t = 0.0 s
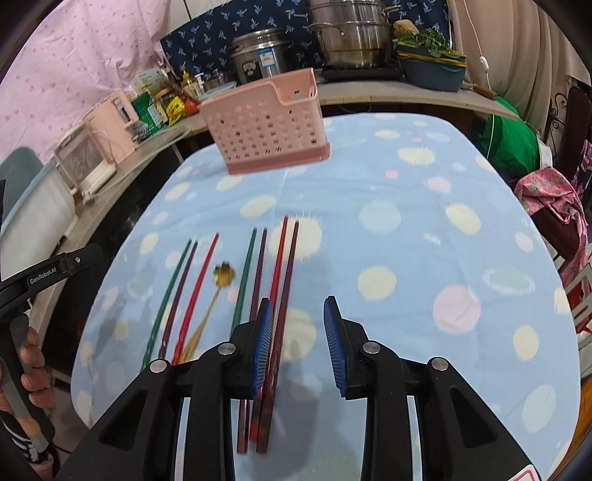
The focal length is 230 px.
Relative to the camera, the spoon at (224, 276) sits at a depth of 9.3 inches.
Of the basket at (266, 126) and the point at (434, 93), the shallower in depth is the basket at (266, 126).
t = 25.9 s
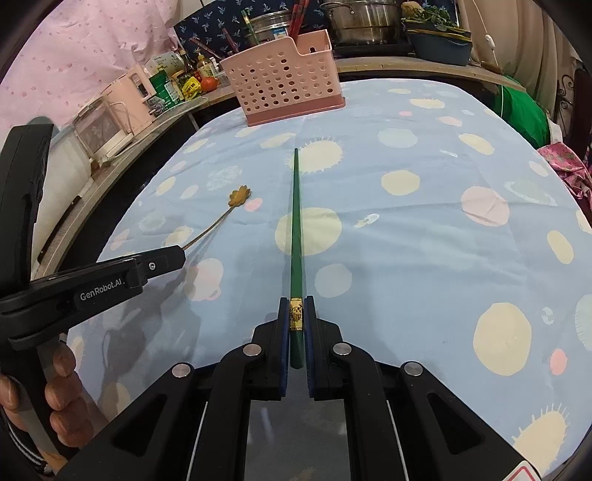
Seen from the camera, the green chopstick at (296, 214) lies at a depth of 7.0 inches.
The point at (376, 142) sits 8.9 inches from the camera.
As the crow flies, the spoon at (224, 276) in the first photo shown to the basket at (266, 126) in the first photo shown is 8.9 inches.
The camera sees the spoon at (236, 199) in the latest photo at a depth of 9.0 inches.
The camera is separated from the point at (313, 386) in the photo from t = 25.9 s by 2.5 inches.
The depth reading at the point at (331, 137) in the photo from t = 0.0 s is 15.6 inches.
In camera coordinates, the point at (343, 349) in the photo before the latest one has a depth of 3.1 inches.
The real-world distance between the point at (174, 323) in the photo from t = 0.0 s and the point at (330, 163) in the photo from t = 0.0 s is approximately 12.0 inches.
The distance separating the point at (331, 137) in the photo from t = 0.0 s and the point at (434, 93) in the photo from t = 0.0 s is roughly 16.2 inches.
